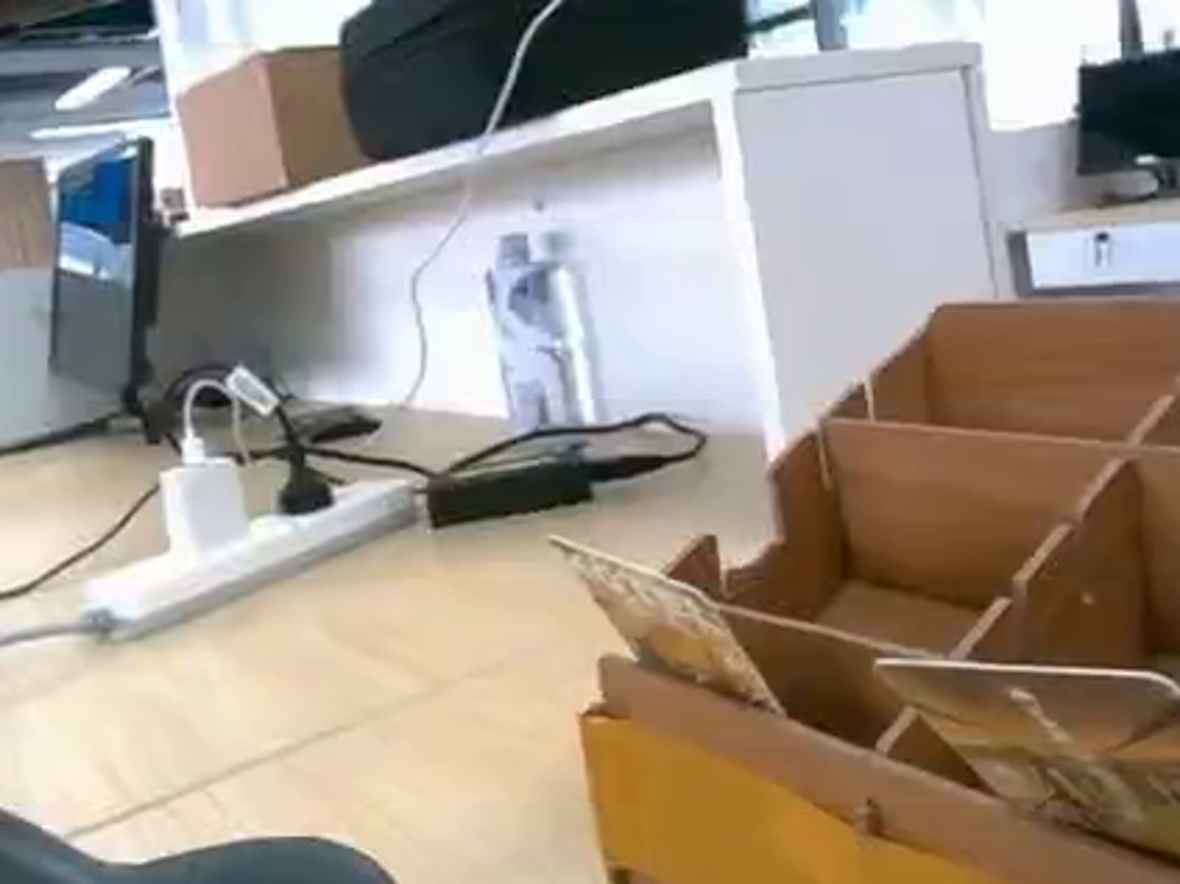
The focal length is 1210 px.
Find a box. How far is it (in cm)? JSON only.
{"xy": [269, 138], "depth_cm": 100.1}
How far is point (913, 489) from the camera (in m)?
0.346
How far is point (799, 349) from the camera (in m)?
0.608
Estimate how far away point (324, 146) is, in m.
0.993
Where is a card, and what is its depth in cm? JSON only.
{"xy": [1097, 751], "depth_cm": 18.8}
